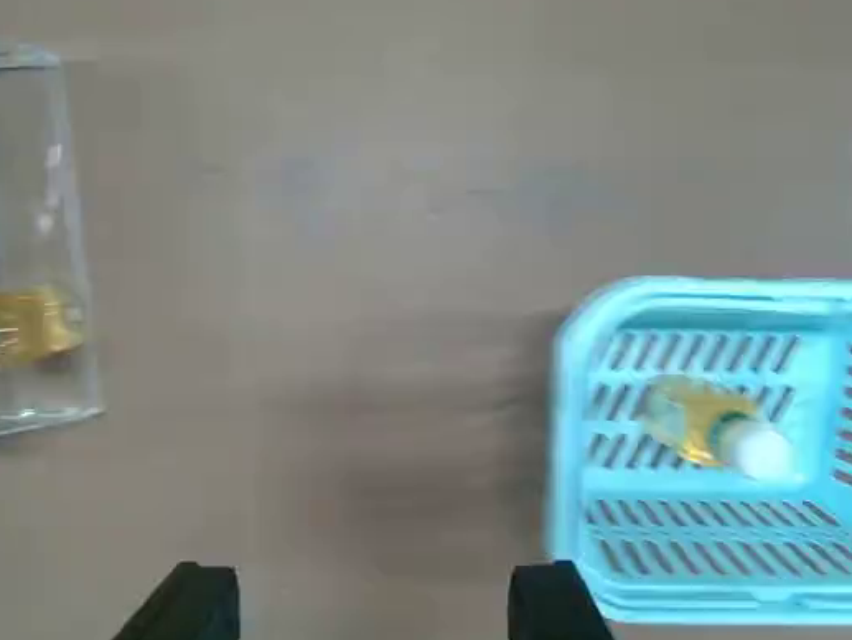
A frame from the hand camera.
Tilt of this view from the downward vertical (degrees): 5
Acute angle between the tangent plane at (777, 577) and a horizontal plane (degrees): 87
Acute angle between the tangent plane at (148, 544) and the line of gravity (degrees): 90
